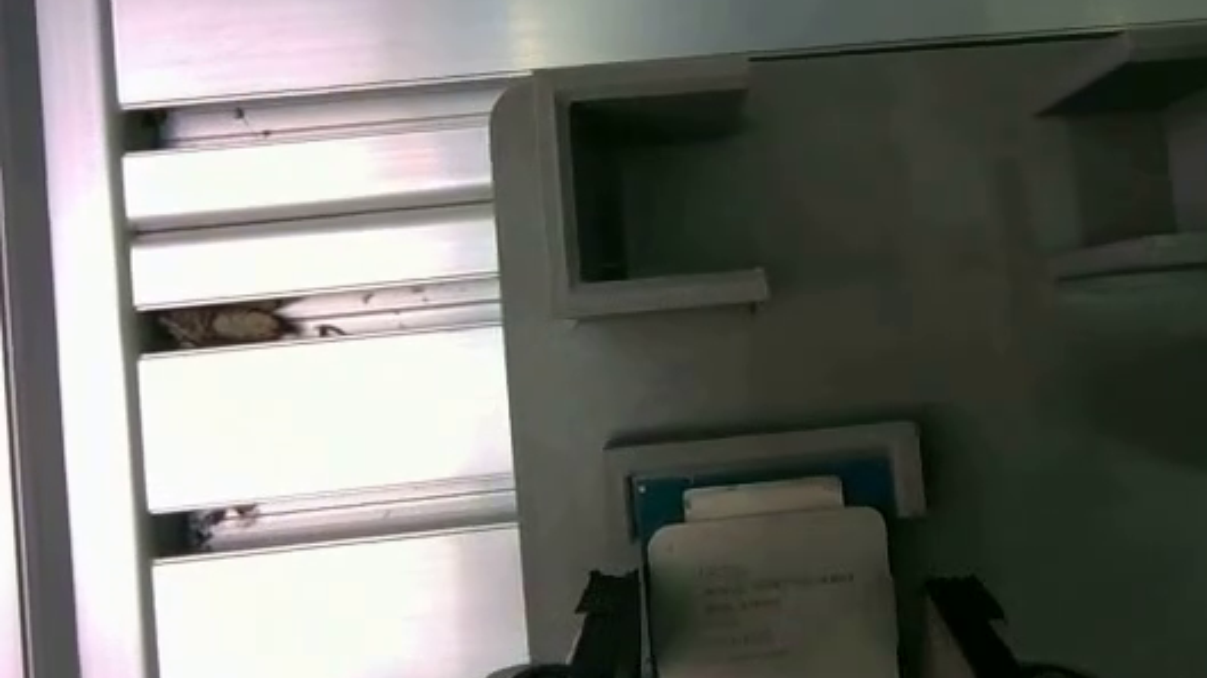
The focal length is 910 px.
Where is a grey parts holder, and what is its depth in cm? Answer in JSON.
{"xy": [1203, 156], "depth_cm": 16.9}
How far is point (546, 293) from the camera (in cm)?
17.3
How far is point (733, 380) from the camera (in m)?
0.174
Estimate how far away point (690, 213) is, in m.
0.176
